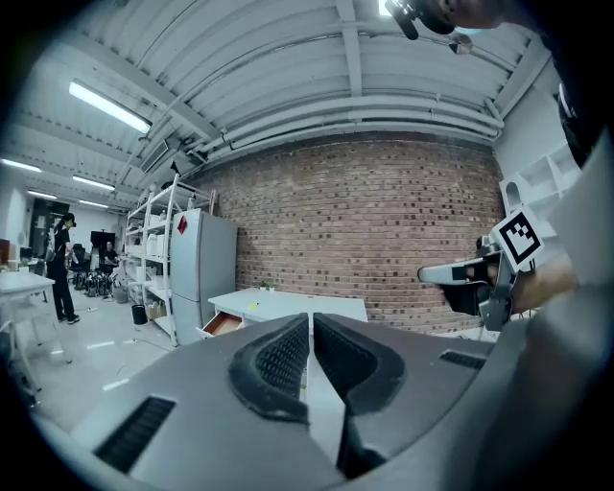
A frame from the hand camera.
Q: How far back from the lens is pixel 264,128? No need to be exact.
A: Approx. 140 cm.
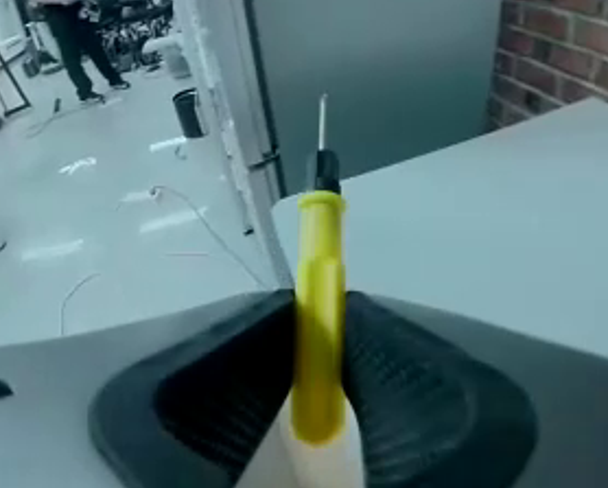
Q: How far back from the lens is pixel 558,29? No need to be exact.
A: Approx. 42 cm.
